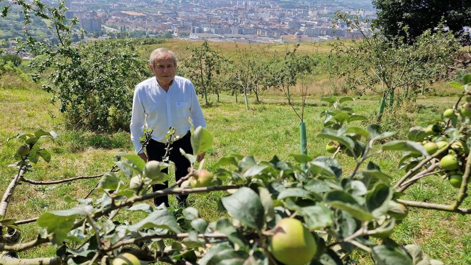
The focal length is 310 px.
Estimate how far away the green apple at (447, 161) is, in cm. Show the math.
Endpoints: (439, 162), (458, 162)
Real span ≈ 4.8 cm
Apparent span = 458 - 439 = 19 px
Depth = focal length · real span / apparent span = 310 · 4.8 / 19 = 78.3 cm
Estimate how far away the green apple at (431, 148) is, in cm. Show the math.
Endpoints: (427, 142), (434, 153)
Real span ≈ 3.8 cm
Apparent span = √((434 - 427)² + (153 - 142)²) = 13 px
Depth = focal length · real span / apparent span = 310 · 3.8 / 13 = 90.6 cm
